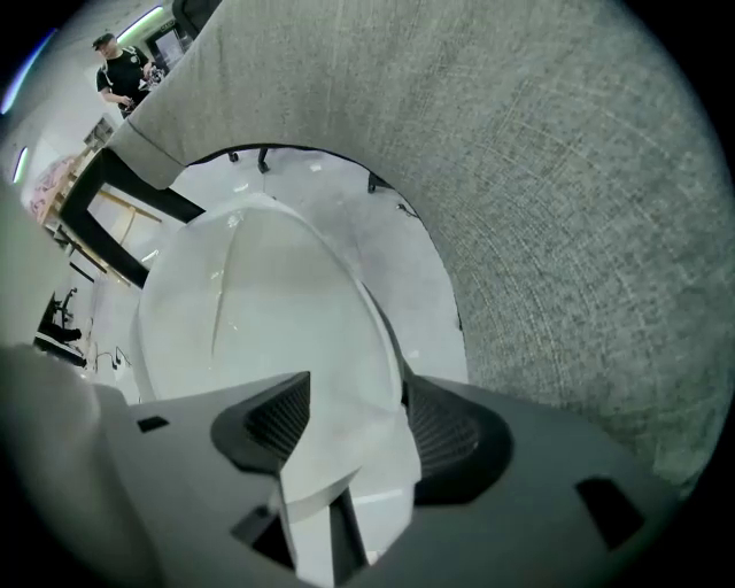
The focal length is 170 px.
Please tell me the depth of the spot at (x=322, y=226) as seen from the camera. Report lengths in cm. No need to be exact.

74 centimetres

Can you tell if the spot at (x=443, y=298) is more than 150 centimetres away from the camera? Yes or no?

no

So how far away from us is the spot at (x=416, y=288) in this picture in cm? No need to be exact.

69 centimetres

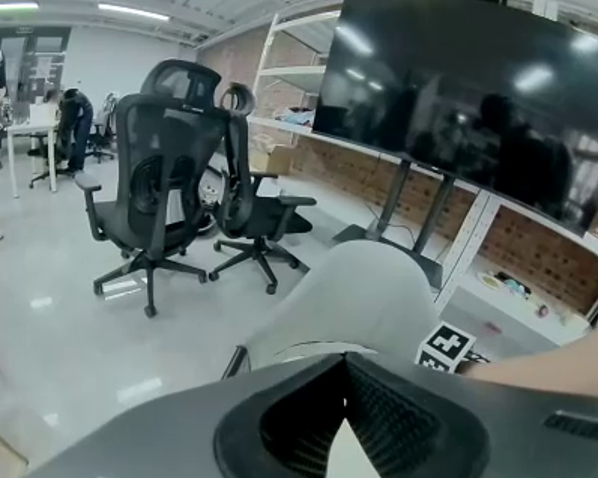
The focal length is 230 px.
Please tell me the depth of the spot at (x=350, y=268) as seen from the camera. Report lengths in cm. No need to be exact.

49 centimetres

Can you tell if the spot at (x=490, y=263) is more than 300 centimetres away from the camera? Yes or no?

no

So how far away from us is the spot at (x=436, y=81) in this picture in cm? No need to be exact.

63 centimetres

